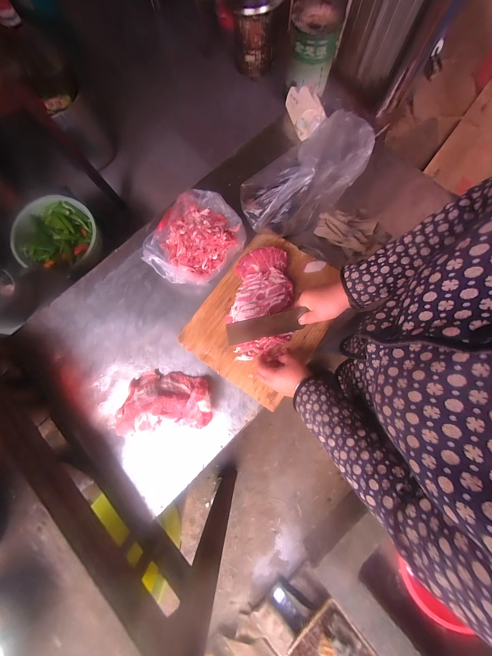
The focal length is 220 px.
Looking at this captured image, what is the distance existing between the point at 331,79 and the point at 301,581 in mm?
2699

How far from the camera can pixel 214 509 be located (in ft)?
2.705

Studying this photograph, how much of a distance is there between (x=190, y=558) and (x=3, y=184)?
2248 millimetres

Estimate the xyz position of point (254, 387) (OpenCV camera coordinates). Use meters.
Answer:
(0.020, 0.143, 0.533)

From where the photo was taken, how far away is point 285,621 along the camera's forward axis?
976 mm

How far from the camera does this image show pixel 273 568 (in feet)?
3.397

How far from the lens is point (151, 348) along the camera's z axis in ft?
1.900

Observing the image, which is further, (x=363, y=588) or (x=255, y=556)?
(x=255, y=556)

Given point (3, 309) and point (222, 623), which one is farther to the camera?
point (222, 623)

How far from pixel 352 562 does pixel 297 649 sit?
0.407 m

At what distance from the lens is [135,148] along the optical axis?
1.357 meters

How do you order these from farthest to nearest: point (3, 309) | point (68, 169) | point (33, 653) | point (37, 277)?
point (68, 169)
point (37, 277)
point (3, 309)
point (33, 653)

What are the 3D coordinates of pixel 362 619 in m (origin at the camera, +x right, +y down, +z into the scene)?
(0.462, 1.157, 0.892)

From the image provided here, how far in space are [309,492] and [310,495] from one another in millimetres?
13

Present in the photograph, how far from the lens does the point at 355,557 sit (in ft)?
3.064

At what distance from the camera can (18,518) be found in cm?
39.8

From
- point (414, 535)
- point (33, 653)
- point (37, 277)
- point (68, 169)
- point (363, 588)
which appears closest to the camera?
point (414, 535)

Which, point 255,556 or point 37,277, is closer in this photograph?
point 37,277

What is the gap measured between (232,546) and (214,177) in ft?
5.066

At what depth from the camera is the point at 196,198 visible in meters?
0.628

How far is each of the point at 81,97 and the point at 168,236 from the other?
4.099 feet

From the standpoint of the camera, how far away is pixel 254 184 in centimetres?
59.8

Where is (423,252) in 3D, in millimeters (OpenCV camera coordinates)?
(252, -108, 315)
